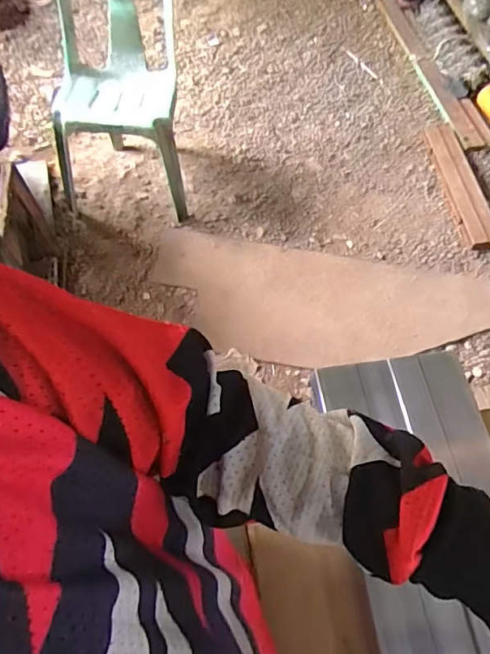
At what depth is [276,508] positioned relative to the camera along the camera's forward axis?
12.95 inches

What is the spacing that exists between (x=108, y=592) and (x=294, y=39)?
2.712m

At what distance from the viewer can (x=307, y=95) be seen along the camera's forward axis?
223.6 cm

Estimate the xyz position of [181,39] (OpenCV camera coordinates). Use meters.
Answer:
(-0.309, -1.406, 2.340)

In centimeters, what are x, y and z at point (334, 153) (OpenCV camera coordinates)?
(38.8, -75.0, 206.3)

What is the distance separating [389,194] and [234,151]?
26.72 inches

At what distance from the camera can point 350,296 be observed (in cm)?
171.4

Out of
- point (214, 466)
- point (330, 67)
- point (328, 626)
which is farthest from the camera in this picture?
point (330, 67)

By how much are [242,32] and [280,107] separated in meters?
0.573

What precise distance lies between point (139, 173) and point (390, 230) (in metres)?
1.019

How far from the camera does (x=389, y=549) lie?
0.291 meters

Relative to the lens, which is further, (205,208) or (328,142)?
(328,142)

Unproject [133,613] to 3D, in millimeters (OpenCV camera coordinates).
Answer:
(-55, 143, 270)

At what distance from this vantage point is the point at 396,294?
170.2 cm

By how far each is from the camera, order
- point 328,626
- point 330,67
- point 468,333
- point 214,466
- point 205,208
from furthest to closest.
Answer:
point 330,67 → point 205,208 → point 468,333 → point 328,626 → point 214,466

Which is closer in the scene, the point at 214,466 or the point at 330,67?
the point at 214,466

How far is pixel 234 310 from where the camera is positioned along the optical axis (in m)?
1.743

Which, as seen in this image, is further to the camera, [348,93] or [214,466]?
[348,93]

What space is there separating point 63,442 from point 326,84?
2.408 metres

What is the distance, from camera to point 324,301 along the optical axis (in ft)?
5.602

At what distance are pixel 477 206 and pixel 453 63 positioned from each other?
2.926 ft

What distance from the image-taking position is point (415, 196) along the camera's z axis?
197.7 cm

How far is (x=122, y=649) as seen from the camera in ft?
0.856
